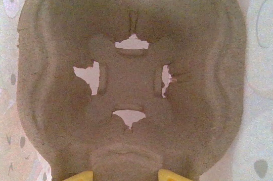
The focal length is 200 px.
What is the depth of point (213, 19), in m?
0.093
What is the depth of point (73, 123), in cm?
10.8
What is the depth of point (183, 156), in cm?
9.6
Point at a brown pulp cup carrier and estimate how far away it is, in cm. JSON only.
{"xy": [129, 79], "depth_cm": 12.6}
